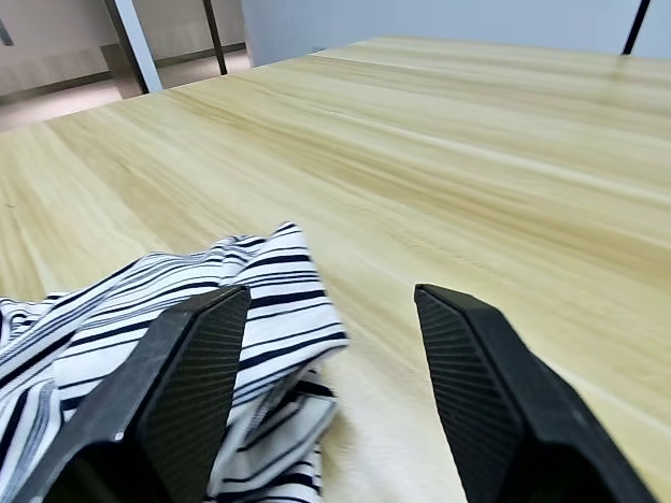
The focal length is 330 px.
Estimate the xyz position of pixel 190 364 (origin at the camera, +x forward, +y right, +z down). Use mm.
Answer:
(64, -29, 22)

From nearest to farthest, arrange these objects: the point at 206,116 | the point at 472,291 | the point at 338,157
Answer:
1. the point at 472,291
2. the point at 338,157
3. the point at 206,116

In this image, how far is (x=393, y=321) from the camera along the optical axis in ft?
0.568

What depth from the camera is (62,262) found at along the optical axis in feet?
0.800

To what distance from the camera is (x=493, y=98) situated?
44.8 centimetres

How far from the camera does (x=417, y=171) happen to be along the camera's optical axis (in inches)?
12.34

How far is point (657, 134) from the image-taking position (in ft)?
1.075

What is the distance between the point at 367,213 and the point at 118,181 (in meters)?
0.265

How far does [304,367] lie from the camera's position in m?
0.124

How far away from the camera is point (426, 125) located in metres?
0.399

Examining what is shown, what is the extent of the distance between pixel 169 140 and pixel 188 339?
434 mm

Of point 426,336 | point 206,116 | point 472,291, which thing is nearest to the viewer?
point 426,336

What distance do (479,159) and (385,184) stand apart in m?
0.099

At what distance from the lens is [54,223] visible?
0.948ft

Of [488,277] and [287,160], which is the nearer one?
[488,277]

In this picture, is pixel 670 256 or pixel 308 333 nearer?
pixel 308 333

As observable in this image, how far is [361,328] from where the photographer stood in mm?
170

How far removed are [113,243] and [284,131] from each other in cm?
24.3

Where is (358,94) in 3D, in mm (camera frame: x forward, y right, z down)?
(515, 35, -240)

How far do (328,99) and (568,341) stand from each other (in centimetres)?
46.4

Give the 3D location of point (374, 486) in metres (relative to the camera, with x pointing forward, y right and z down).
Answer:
(0.112, 0.014, 0.084)

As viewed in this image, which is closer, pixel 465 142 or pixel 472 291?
pixel 472 291

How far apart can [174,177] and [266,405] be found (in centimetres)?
29.5
